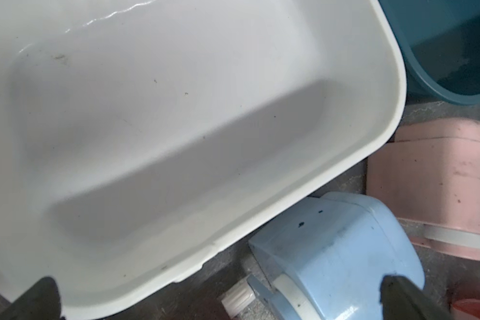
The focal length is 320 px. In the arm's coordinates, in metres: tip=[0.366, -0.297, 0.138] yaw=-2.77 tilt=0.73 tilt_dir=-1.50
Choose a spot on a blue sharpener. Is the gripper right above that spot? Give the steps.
Blue sharpener: at (341, 261)
Spot straight below the gripper: (183, 260)
Error right in the image ≈ 0.075 m
Error up in the image ≈ -0.002 m
Image right, in the arm's axes = (cos(yaw), sin(yaw)) = (cos(-2.77), sin(-2.77)) = (-0.932, -0.363)
Image up, in the arm's axes = (-sin(yaw), cos(yaw)) = (0.363, -0.932)
Move = error right × image right + error up × image up = 0.075 × (-0.932, -0.363) + (-0.002) × (0.363, -0.932) = (-0.071, -0.025) m
New position = tip + move = (0.366, -0.297) + (-0.071, -0.025) = (0.295, -0.322) m
Length of the move = √((-0.071)² + (-0.025)²) = 0.075 m
Lined up (within 0.02 m)? 0.075 ≥ 0.02, so no
